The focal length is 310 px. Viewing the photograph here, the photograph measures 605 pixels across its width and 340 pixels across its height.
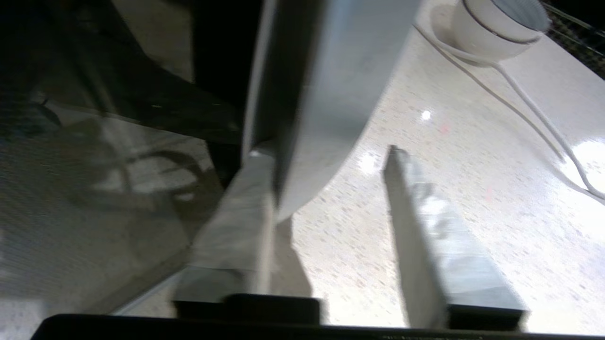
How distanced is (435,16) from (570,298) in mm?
387

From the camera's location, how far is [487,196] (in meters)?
0.32

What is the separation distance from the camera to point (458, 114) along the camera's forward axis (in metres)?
0.37

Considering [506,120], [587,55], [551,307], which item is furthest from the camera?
[587,55]

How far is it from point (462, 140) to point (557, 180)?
135mm

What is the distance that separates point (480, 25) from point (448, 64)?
59 mm

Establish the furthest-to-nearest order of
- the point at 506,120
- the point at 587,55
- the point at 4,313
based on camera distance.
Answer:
the point at 587,55 > the point at 506,120 > the point at 4,313

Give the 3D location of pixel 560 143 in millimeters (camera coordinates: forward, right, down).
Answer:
(387, 335, -36)

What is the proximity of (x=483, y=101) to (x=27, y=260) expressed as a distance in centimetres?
48.4

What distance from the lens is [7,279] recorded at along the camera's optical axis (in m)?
0.20

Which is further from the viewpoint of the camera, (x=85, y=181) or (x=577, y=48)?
(x=577, y=48)

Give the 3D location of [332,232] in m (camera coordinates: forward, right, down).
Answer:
(0.264, 0.025, 0.054)

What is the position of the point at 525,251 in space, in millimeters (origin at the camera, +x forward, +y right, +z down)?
(306, 229, 83)

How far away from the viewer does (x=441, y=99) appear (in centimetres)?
37.0

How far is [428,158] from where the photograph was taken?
325 mm

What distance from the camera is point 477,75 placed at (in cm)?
40.3

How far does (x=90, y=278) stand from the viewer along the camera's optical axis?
21.1cm

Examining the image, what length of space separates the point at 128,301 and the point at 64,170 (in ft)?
0.37

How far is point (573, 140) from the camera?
1.283ft

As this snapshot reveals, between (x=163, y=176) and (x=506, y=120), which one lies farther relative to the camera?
(x=506, y=120)

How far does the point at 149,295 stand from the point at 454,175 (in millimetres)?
307

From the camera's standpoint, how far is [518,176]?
350 mm

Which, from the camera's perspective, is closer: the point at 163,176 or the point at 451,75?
the point at 163,176
